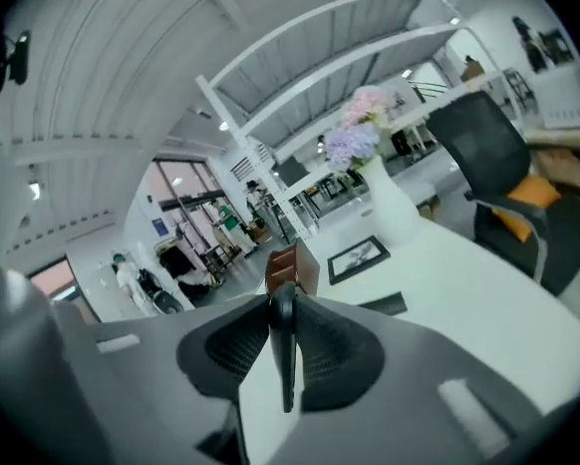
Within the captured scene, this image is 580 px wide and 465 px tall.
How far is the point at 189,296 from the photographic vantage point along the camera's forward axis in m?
2.771

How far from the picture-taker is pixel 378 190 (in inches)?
11.56

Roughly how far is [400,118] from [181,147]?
603.3 cm

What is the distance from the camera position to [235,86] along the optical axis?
72.7 cm

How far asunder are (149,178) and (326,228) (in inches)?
195.97

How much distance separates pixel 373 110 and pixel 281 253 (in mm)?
419

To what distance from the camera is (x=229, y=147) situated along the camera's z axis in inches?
227.26

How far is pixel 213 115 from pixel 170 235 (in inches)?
157.97

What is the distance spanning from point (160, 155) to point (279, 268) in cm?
566.6

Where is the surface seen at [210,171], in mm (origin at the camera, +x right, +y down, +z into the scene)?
(-3373, -2585, 5642)

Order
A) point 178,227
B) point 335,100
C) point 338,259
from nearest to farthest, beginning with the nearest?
point 338,259 → point 335,100 → point 178,227

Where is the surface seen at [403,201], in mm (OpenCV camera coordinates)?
(243, -64, 279)

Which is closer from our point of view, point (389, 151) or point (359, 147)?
point (359, 147)

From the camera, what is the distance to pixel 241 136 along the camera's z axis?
2.285ft

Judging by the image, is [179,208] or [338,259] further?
[179,208]

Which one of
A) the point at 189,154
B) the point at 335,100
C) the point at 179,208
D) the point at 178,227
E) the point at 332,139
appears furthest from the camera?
the point at 189,154

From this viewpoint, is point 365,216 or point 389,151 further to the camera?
point 389,151

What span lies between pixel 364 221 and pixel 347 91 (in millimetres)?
1072

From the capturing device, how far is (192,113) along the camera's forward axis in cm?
317.6

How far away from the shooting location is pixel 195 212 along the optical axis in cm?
425.6

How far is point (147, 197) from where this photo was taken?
281.4cm

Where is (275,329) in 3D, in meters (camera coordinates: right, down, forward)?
(-0.011, 0.075, 0.106)

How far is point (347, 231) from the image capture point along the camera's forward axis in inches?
22.47
